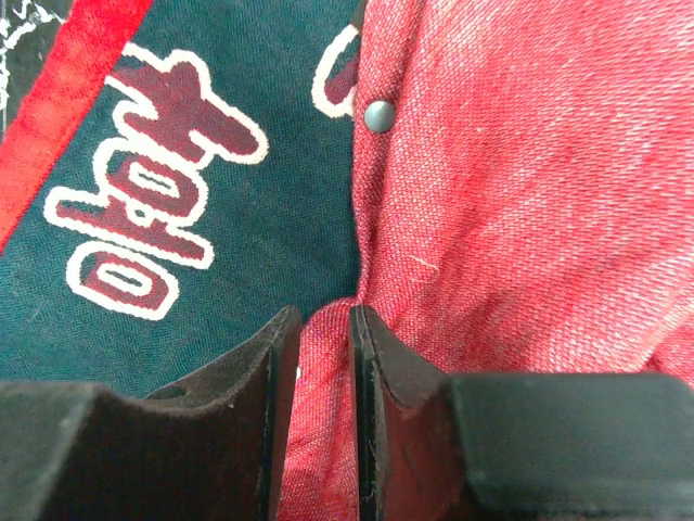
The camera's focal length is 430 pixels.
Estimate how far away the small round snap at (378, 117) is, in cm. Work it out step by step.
Real size ≈ 1.1 cm
Endpoints: (378, 101), (378, 132)
Apparent size = 132 - 101 = 31 px
Distance = focal length * real size / apparent size = 430 * 1.1 / 31 = 15.3 cm
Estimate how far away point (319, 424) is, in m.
0.200
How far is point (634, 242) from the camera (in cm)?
10.7
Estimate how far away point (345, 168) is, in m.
0.170
